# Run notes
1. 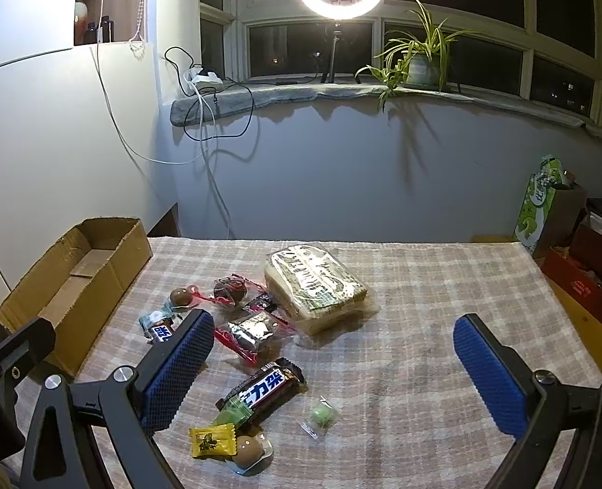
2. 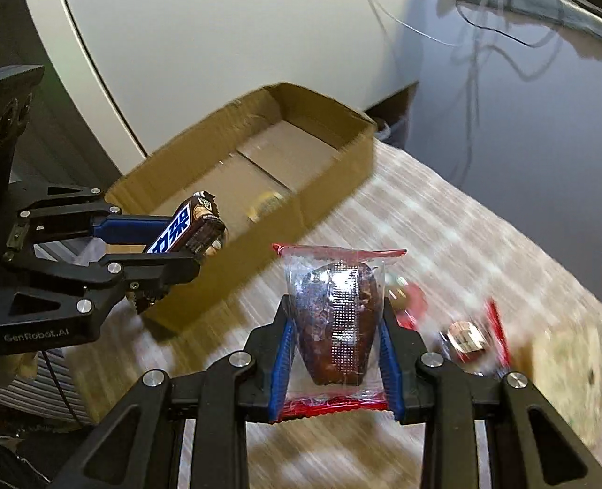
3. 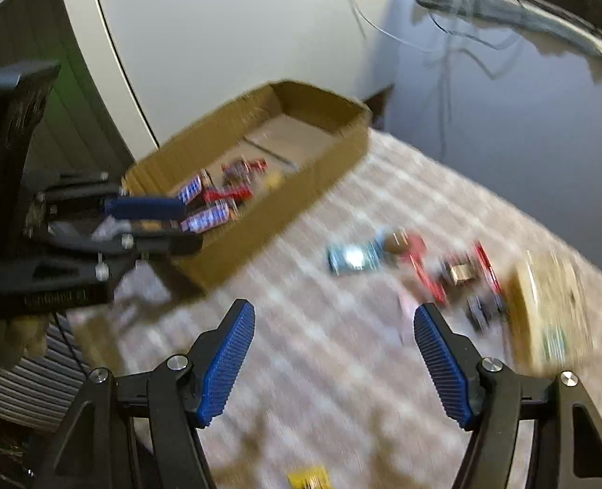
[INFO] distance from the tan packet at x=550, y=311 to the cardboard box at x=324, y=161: 10 inches.
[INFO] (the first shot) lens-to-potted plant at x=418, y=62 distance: 23 inches.
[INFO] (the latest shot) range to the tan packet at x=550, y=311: 7 inches.
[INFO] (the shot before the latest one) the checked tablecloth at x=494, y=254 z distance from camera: 8 inches.
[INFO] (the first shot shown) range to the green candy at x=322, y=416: 8 inches.
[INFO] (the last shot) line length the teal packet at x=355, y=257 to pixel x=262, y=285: 3 inches.
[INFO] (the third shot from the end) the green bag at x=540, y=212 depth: 25 inches.
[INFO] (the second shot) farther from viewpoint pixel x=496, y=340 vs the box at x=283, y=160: The box at x=283, y=160.
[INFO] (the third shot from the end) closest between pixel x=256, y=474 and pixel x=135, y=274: Pixel x=256, y=474.
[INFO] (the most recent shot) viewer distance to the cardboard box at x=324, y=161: 11 inches.
